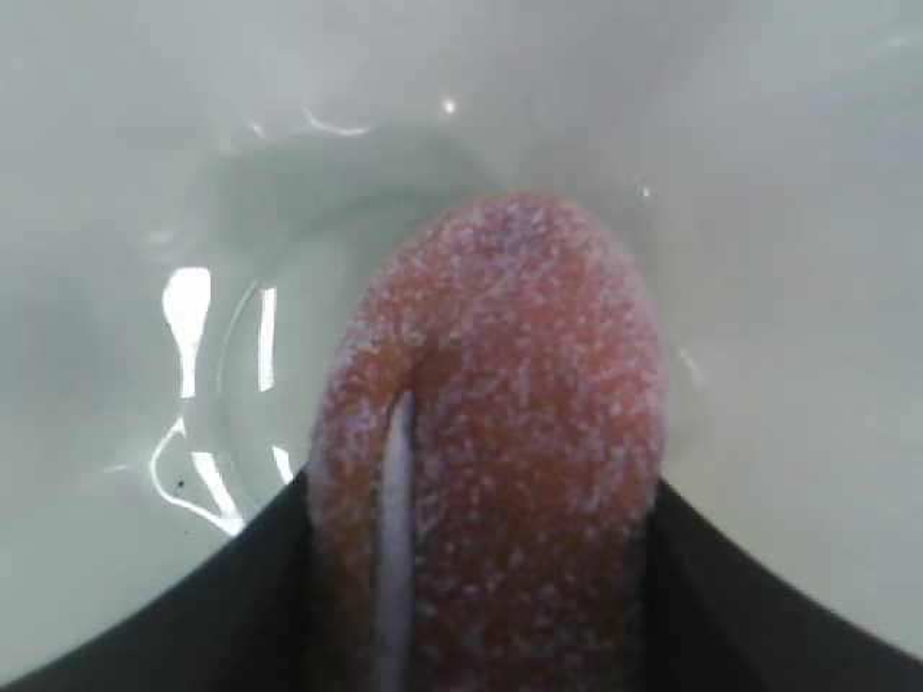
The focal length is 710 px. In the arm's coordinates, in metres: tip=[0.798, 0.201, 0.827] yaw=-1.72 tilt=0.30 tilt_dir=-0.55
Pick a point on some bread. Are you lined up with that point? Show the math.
Bread: pixel (505, 418)
Spot straight below the gripper: (475, 509)
Gap right in the picture: about 0.001 m
Gap up in the picture: about 0.021 m
Picture right, in the arm's axes = (cos(yaw), sin(yaw)) = (cos(-1.72), sin(-1.72)) = (-0.149, -0.989)
Picture up, in the arm's axes = (-sin(yaw), cos(yaw)) = (0.989, -0.149)
Move = gap right * picture right + gap up * picture up = 0.001 * (-0.149, -0.989) + 0.021 * (0.989, -0.149) = (0.021, -0.004) m
Goal = tip + move = (0.798, 0.201) + (0.021, -0.004) = (0.819, 0.197) m
Length of the move = sqrt(0.021^2 + (-0.004)^2) = 0.021 m
Lined up (within 0.02 m)? 0.021 >= 0.02, so no
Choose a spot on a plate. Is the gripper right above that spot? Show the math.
Plate: pixel (175, 173)
Spot straight below the gripper: (475, 509)
Gap right in the picture: about -0.054 m
Gap up in the picture: about 0.058 m
Picture right, in the arm's axes = (cos(yaw), sin(yaw)) = (cos(-1.72), sin(-1.72)) = (-0.149, -0.989)
Picture up, in the arm's axes = (-sin(yaw), cos(yaw)) = (0.989, -0.149)
Move = gap right * picture right + gap up * picture up = -0.054 * (-0.149, -0.989) + 0.058 * (0.989, -0.149) = (0.065, 0.045) m
Goal = tip + move = (0.798, 0.201) + (0.065, 0.045) = (0.863, 0.246) m
Length of the move = sqrt(0.065^2 + 0.045^2) = 0.079 m
Lined up (within 0.02 m)? 0.079 >= 0.02, so no
